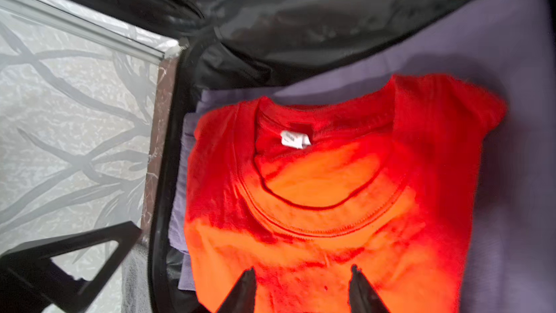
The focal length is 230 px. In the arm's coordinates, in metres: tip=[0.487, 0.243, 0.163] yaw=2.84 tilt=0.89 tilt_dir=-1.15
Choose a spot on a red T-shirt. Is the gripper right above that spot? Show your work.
Red T-shirt: at (333, 245)
Going straight down, the gripper lands at: (367, 245)
Offset right in the picture ≈ -0.027 m
Offset up in the picture ≈ -0.003 m
Picture right, in the arm's axes = (cos(yaw), sin(yaw)) = (cos(2.84), sin(2.84)) = (-0.955, 0.297)
Picture up, in the arm's axes = (-sin(yaw), cos(yaw)) = (-0.297, -0.955)
Move = offset right × picture right + offset up × picture up = -0.027 × (-0.955, 0.297) + (-0.003) × (-0.297, -0.955) = (0.027, -0.005) m
New position = tip + move = (0.487, 0.243) + (0.027, -0.005) = (0.514, 0.238) m
Distance to move = √(0.027² + (-0.005)²) = 0.027 m
Lined up (within 0.02 m)? 0.027 ≥ 0.02, so no
